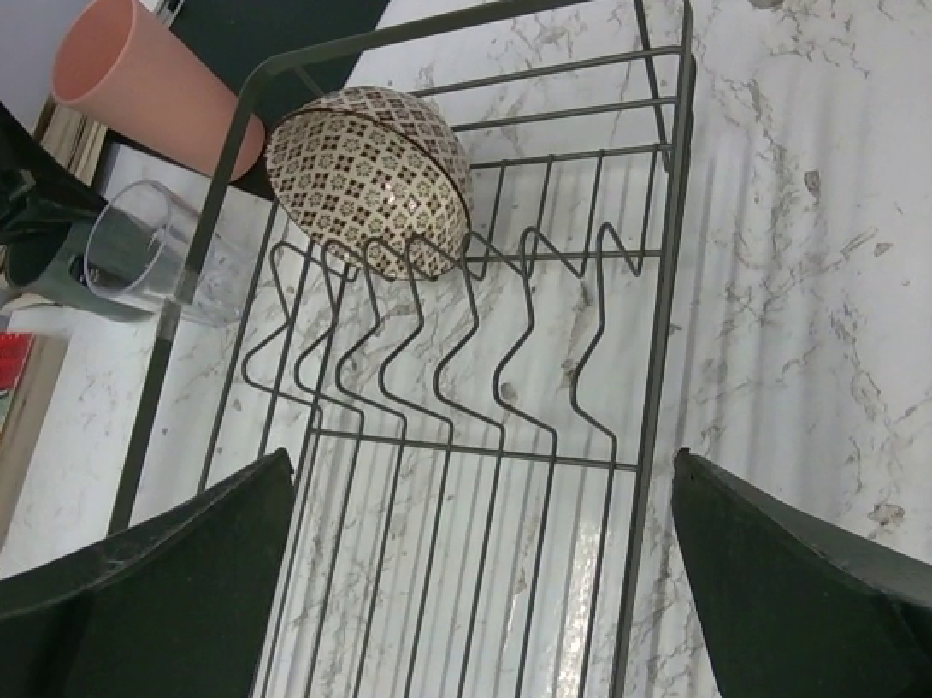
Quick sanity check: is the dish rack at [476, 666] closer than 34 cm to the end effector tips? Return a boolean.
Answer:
True
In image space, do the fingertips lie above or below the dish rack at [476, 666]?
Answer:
Above
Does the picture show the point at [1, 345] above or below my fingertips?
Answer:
Above
